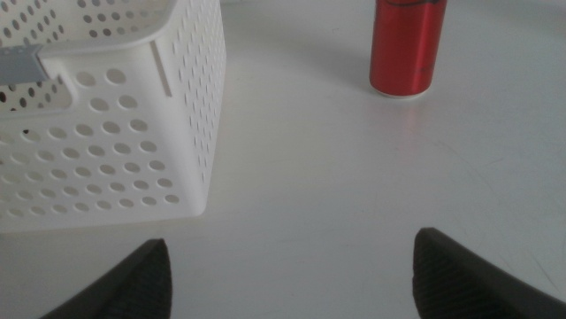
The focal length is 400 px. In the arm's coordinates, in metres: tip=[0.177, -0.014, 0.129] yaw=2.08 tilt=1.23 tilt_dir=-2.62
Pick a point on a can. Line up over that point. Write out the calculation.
Can: at (407, 46)
Going straight down, the gripper lands: below the image
Offset right in the image ≈ 0.098 m
Offset up in the image ≈ 0.241 m
Image right, in the arm's axes = (cos(yaw), sin(yaw)) = (cos(2.08), sin(2.08)) = (-0.487, 0.873)
Image up, in the arm's axes = (-sin(yaw), cos(yaw)) = (-0.873, -0.487)
Move = offset right * image right + offset up * image up = 0.098 * (-0.487, 0.873) + 0.241 * (-0.873, -0.487) = (-0.258, -0.032) m
Goal = tip + move = (0.177, -0.014) + (-0.258, -0.032) = (-0.081, -0.046) m
Distance to move = sqrt((-0.258)^2 + (-0.032)^2) = 0.260 m
Lined up before the move (within 0.02 m)? 0.260 >= 0.02, so no
